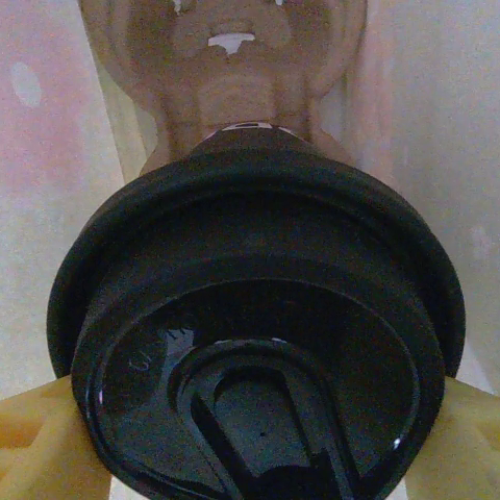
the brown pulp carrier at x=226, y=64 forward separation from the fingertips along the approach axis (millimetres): 126
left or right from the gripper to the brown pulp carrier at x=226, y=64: left
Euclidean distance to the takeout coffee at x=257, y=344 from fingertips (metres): 0.03
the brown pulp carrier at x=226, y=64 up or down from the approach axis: up
